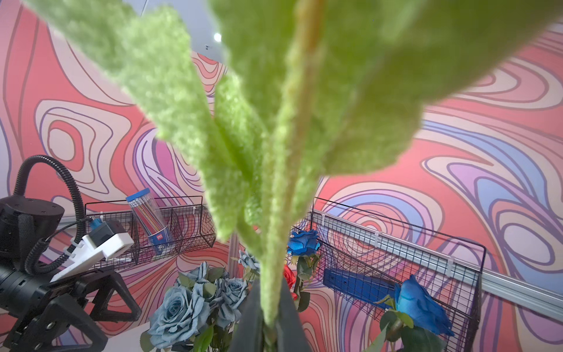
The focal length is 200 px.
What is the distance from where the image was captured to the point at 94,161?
592mm

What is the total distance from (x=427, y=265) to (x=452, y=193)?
0.16 meters

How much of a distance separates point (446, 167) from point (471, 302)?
248 mm

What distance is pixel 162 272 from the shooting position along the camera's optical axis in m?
0.77

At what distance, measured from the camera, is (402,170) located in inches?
19.35

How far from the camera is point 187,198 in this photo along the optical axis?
0.77 metres

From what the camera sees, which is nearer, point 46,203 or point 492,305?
point 46,203

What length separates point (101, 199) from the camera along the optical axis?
61.0 cm

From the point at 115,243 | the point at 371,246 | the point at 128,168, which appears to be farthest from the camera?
the point at 128,168

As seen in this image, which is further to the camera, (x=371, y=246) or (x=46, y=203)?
(x=371, y=246)

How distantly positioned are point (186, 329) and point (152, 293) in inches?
23.13

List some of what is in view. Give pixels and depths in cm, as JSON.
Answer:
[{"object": "pencil tube", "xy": [151, 220], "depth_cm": 61.5}]

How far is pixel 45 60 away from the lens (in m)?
0.51

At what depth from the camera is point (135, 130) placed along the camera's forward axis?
650 mm

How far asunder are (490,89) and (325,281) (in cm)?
48.6

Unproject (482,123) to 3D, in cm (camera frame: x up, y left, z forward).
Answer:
(9.7, -42.3, 39.3)

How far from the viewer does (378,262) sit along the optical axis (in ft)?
1.64

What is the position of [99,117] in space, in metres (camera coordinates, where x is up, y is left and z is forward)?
(0.162, 0.513, 0.587)
